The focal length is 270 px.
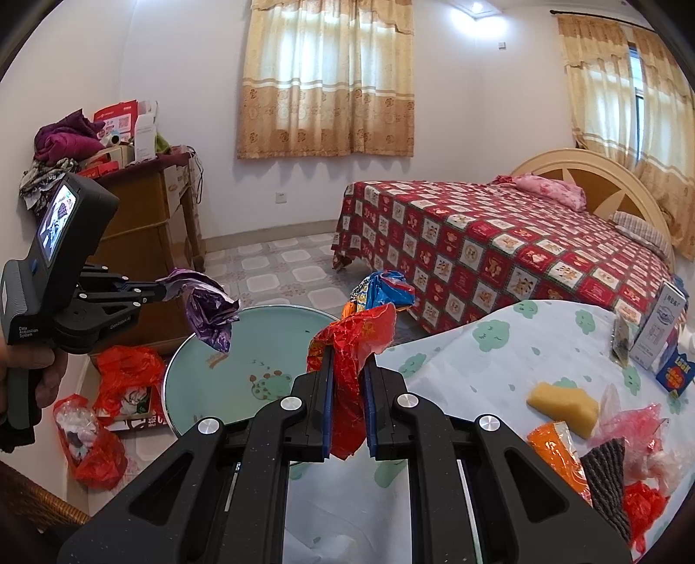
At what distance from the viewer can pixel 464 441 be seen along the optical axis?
0.200 feet

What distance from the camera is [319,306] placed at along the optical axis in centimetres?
136.1

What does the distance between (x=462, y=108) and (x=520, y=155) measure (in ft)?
2.590

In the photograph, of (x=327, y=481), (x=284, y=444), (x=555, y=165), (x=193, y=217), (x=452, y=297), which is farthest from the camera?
(x=555, y=165)

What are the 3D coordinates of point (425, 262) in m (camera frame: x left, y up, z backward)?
(-0.292, 0.082, -0.934)

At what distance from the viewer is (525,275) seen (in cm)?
55.8

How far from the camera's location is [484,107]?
2197mm

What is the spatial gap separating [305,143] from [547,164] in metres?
2.201

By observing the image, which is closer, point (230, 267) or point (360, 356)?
point (360, 356)

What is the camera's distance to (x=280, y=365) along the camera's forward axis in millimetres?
377

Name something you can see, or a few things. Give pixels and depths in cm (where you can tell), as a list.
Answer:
- bin (209, 369): 30.0 cm
- sponge (563, 401)
- blue wrapper (387, 291): 18.4 cm
- purple wrapper (211, 315): 19.7 cm
- red wrapper (352, 347): 10.6 cm

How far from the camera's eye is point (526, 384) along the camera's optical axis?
8.27 inches

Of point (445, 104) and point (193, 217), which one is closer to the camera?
point (193, 217)

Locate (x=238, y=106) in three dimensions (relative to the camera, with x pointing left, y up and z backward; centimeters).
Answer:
(75.4, 127.8, -150.0)

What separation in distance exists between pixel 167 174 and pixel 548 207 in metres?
2.004

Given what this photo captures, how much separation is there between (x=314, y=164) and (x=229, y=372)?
1964 millimetres

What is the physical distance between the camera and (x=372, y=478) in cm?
16.0

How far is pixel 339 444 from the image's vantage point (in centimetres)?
10.4
